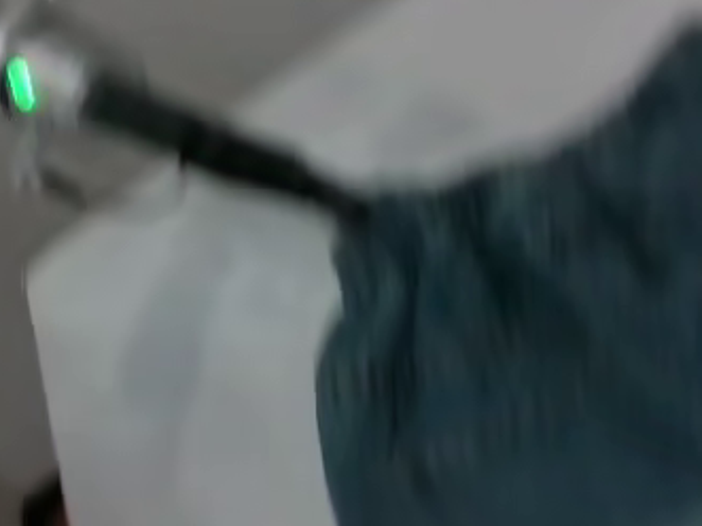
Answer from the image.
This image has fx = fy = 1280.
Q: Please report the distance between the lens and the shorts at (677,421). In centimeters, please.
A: 45.8 cm.
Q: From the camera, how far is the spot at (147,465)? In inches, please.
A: 25.3 in.
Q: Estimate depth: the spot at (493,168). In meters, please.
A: 0.658 m.
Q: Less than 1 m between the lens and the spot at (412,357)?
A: Yes.
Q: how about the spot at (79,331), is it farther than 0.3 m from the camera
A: Yes.
